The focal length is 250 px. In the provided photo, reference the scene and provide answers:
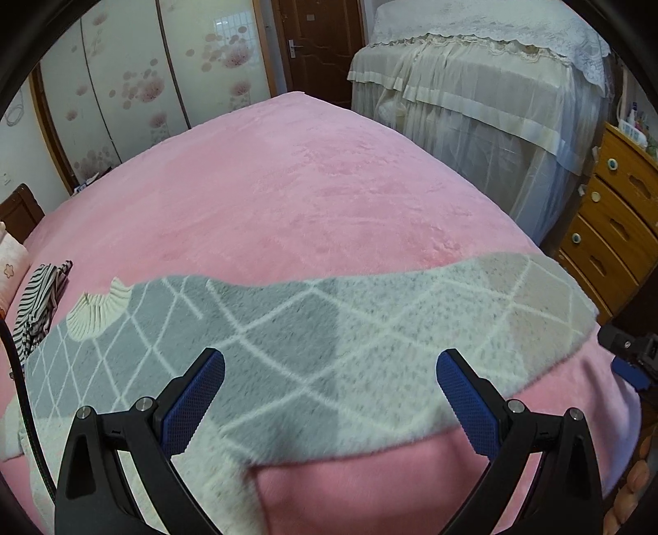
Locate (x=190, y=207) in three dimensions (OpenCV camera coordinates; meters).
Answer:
(-0.242, -0.126, 0.387)

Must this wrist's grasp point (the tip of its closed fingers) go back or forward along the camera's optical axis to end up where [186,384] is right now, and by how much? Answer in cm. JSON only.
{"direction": "back", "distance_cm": 5.1}

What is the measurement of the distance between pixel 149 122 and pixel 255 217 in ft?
6.871

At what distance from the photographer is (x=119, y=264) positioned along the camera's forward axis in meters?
0.323

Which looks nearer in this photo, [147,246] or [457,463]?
[457,463]

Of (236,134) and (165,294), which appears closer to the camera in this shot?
(165,294)

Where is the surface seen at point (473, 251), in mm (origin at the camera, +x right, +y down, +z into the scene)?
(157, -30, 240)

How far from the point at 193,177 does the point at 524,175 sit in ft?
3.237

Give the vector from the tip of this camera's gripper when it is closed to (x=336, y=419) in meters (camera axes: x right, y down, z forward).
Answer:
(0.006, 0.063, 0.029)

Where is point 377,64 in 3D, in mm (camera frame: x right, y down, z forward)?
(296, -1280, 1087)

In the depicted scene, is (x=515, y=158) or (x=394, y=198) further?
(x=515, y=158)

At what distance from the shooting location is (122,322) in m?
0.235

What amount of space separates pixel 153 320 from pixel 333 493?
242 millimetres

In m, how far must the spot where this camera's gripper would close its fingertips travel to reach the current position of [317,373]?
0.063

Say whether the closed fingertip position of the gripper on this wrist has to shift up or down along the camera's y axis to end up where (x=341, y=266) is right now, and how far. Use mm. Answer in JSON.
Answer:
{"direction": "up", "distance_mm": 47}

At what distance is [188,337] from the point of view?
0.209 metres

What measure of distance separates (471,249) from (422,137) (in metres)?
1.013

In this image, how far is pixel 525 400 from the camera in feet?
0.443

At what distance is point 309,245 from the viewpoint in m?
0.273

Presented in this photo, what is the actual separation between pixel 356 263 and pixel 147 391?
243 mm

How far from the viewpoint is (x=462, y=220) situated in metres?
0.274

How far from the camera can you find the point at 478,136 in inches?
28.65

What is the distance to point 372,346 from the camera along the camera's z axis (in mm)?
191

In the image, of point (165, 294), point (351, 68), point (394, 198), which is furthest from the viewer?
point (351, 68)

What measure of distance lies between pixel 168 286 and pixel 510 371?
13.68 inches

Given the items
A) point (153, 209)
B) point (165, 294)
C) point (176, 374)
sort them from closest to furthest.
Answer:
point (176, 374)
point (165, 294)
point (153, 209)

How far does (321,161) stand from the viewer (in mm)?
408
